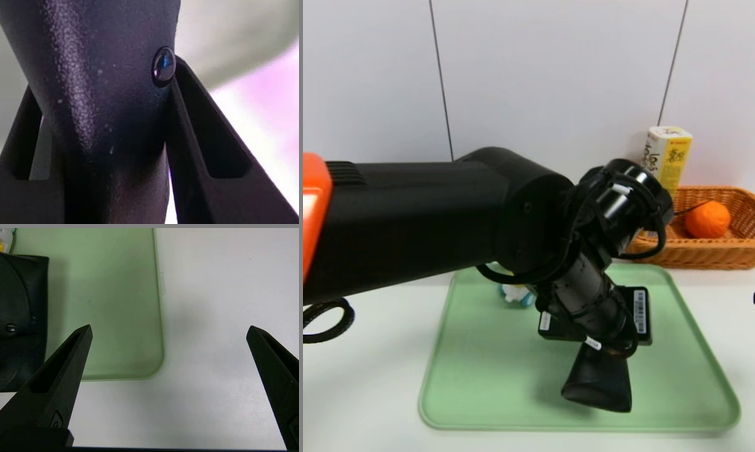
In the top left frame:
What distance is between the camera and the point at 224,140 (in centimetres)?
9.0

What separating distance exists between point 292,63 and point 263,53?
0.028 meters

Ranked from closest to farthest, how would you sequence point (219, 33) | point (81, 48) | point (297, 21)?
point (81, 48) < point (219, 33) < point (297, 21)

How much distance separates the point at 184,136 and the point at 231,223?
2.4 cm

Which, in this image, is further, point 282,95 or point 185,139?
point 282,95

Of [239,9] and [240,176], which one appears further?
[239,9]

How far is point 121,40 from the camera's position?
72mm

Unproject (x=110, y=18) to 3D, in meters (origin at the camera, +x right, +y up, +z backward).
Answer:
(-0.007, 0.016, -0.068)

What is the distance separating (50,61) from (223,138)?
0.145 ft

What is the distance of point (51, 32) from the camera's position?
5.9 cm

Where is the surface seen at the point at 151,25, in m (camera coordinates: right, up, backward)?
(0.000, 0.018, -0.081)

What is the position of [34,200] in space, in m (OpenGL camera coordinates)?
(-0.021, -0.016, -0.069)

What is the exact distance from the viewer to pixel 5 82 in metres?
0.176

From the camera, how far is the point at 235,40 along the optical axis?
240mm

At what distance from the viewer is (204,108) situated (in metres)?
0.099

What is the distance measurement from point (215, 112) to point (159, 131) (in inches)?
0.54

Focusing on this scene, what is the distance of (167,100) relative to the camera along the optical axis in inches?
3.89

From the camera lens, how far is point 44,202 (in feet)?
0.228

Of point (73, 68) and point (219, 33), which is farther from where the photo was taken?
point (219, 33)

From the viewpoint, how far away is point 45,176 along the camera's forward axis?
0.248 ft

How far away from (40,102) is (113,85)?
0.047 feet

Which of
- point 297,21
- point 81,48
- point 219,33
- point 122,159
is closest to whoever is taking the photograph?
point 81,48
